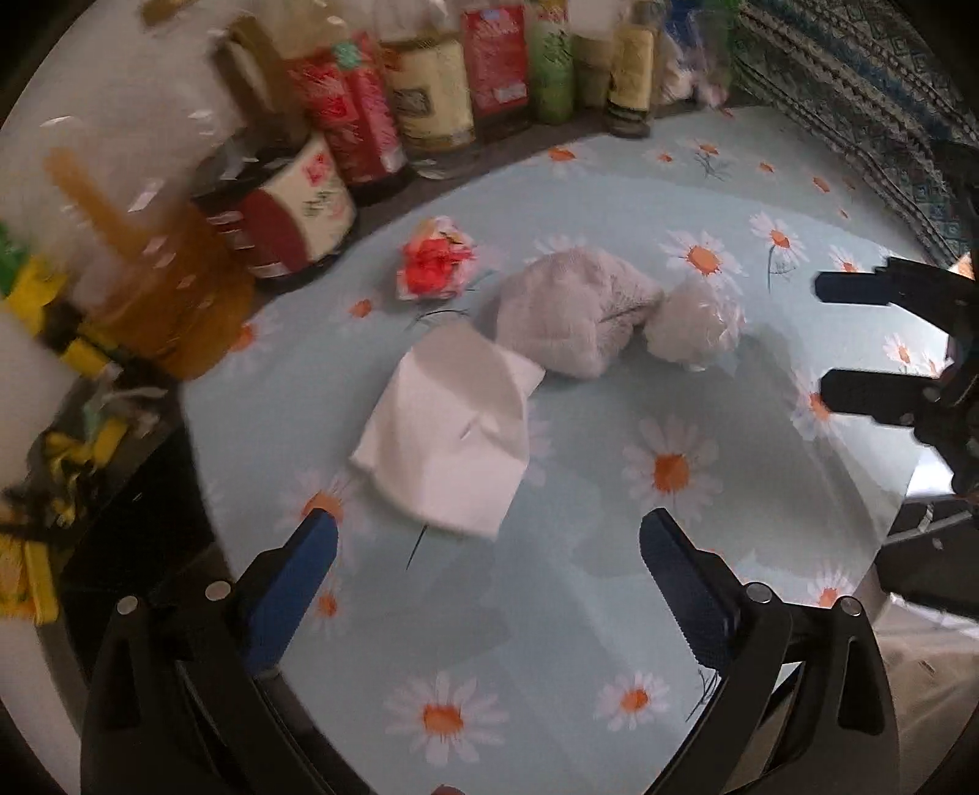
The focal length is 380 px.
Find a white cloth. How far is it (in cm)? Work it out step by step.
Position in the image: (443, 445)
Edge pixels: (414, 517), (495, 344)
Size in the image = √((495 - 414)² + (517 - 344)²) = 191 px
True size ≈ 8.1 cm
Depth = focal length × true size / size in the image = 380 × 8.1 / 191 = 16.1 cm
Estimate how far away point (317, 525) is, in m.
0.099
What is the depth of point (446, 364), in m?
0.168
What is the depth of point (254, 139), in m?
0.151
